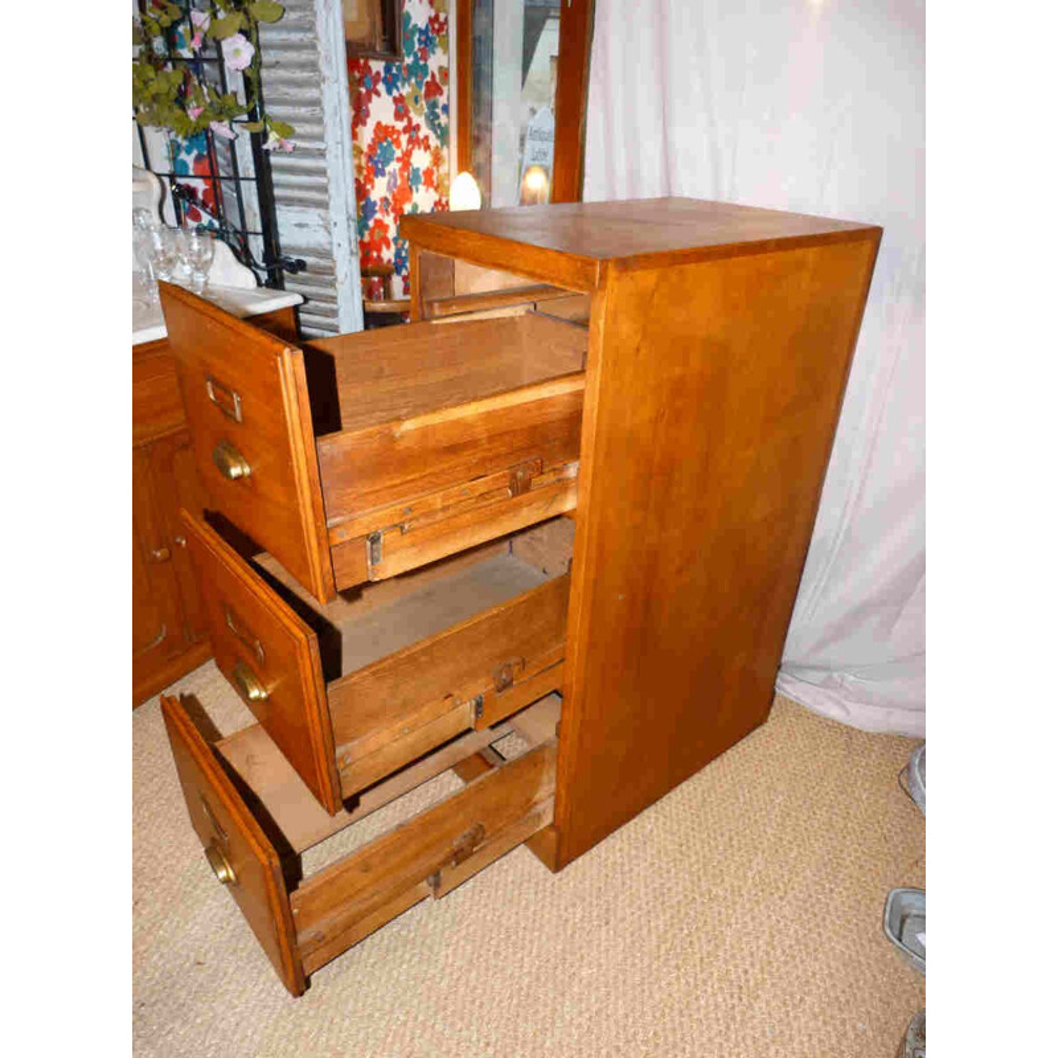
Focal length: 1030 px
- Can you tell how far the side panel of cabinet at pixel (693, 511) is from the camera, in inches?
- 61.5 in
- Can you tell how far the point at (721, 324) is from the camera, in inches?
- 55.4 in
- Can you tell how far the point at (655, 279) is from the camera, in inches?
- 51.1 in
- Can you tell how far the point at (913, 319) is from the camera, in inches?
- 70.7 in
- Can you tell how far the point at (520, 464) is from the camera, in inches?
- 54.2 in
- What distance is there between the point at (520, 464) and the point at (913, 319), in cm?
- 84.9 cm
